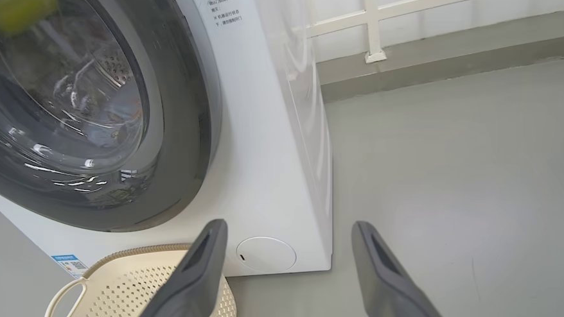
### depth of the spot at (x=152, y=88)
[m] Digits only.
0.336

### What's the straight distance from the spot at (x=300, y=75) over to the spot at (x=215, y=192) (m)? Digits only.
0.231

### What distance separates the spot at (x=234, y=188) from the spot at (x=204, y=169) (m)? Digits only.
0.084

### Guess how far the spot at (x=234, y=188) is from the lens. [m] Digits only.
0.461

